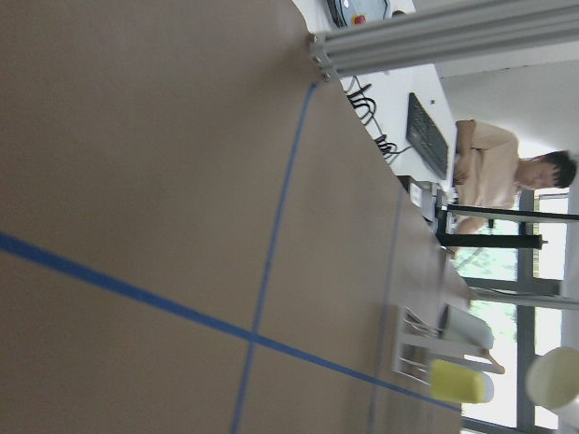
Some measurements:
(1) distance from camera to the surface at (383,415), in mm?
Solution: 923 mm
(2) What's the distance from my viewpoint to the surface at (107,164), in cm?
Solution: 34.6 cm
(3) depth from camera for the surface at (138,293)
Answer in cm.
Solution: 37.7 cm
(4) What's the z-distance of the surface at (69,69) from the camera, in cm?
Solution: 31.6 cm
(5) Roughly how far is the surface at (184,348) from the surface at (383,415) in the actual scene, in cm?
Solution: 65.1 cm
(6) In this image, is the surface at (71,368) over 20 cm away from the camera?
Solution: yes
